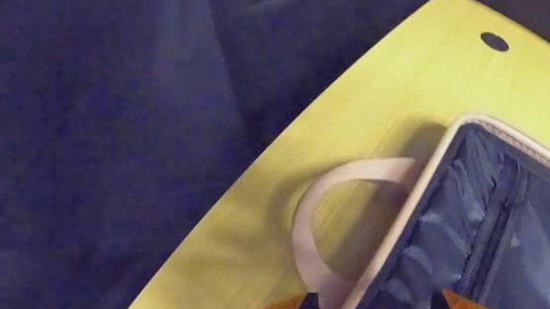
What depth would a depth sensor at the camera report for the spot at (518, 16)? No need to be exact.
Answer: About 16 inches
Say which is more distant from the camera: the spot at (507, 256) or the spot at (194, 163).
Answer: The spot at (194, 163)
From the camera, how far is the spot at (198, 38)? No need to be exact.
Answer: About 18 inches
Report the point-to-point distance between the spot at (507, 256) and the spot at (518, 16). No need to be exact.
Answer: About 21 inches
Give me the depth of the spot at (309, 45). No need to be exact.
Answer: About 23 inches
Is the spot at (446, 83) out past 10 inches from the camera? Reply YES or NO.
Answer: YES
